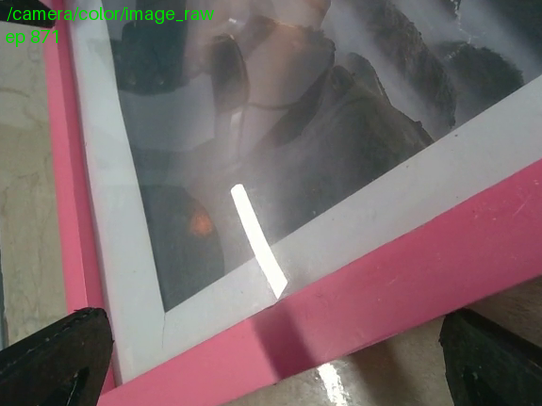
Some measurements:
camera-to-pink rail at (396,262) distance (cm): 9.1
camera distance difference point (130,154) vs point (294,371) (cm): 10.1
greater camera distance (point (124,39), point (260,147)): point (124,39)
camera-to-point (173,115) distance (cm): 18.5
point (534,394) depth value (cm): 6.2
